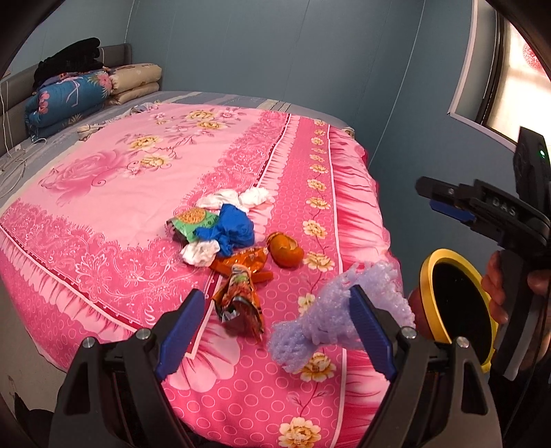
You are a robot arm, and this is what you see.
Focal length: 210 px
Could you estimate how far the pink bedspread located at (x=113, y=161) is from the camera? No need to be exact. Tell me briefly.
Roughly 47 cm.
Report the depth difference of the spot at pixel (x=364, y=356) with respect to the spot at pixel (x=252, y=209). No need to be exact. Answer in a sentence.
That's about -18 cm.
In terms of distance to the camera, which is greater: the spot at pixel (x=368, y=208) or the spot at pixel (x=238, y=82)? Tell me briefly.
the spot at pixel (x=238, y=82)
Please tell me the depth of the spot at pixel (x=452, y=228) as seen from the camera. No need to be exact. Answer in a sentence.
The camera is 58 cm from the spot at pixel (x=452, y=228).
